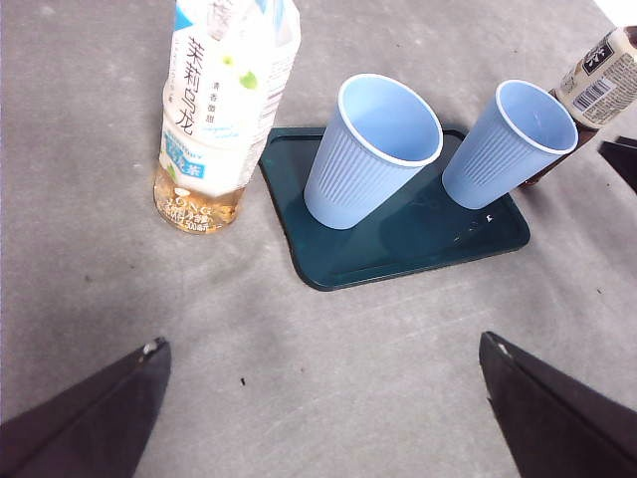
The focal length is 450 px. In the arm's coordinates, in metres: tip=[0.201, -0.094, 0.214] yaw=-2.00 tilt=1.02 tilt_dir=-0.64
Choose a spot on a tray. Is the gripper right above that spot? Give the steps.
Tray: at (419, 231)
Going straight down, the gripper lands at: (224, 470)
Offset right in the image ≈ 0.153 m
Offset up in the image ≈ 0.206 m
Image right, in the arm's axes = (cos(yaw), sin(yaw)) = (cos(-2.00), sin(-2.00)) = (-0.416, -0.909)
Image up, in the arm's axes = (-sin(yaw), cos(yaw)) = (0.909, -0.416)
Move = offset right * image right + offset up * image up = 0.153 * (-0.416, -0.909) + 0.206 * (0.909, -0.416) = (0.124, -0.225) m
New position = tip + move = (0.201, -0.094) + (0.124, -0.225) = (0.325, -0.319) m
Distance to move = sqrt(0.124^2 + (-0.225)^2) = 0.257 m
Lined up (within 0.02 m)? 0.257 >= 0.02, so no
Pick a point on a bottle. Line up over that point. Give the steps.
Bottle: at (233, 50)
Going straight down, the gripper lands at: (224, 470)
Offset right in the image ≈ -0.041 m
Offset up in the image ≈ 0.146 m
Image right, in the arm's axes = (cos(yaw), sin(yaw)) = (cos(-2.00), sin(-2.00)) = (-0.416, -0.909)
Image up, in the arm's axes = (-sin(yaw), cos(yaw)) = (0.909, -0.416)
Move = offset right * image right + offset up * image up = -0.041 * (-0.416, -0.909) + 0.146 * (0.909, -0.416) = (0.150, -0.023) m
New position = tip + move = (0.201, -0.094) + (0.150, -0.023) = (0.351, -0.117) m
Distance to move = sqrt(0.150^2 + (-0.023)^2) = 0.152 m
Lined up to begin with (within 0.02 m)? 0.152 >= 0.02, so no
